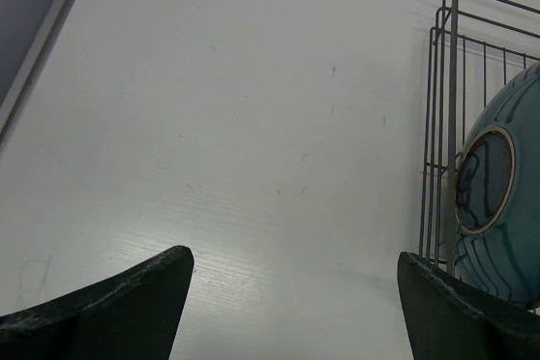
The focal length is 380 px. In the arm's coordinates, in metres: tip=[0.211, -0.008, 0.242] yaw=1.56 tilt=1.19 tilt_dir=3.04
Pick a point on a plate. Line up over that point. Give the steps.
Plate: pixel (536, 177)
Going straight down, the gripper lands at: (248, 300)
Error right in the image ≈ 0.185 m
Error up in the image ≈ 0.078 m
Image right, in the arm's axes = (cos(yaw), sin(yaw)) = (cos(1.56), sin(1.56)) = (0.011, 1.000)
Image up, in the arm's axes = (-sin(yaw), cos(yaw)) = (-1.000, 0.011)
Move = error right * image right + error up * image up = 0.185 * (0.011, 1.000) + 0.078 * (-1.000, 0.011) = (-0.076, 0.186) m
Target = tip + move = (0.211, -0.008) + (-0.076, 0.186) = (0.135, 0.178) m
Length of the move = sqrt((-0.076)^2 + 0.186^2) = 0.201 m
Lined up before moving (within 0.02 m)? 0.201 >= 0.02, so no
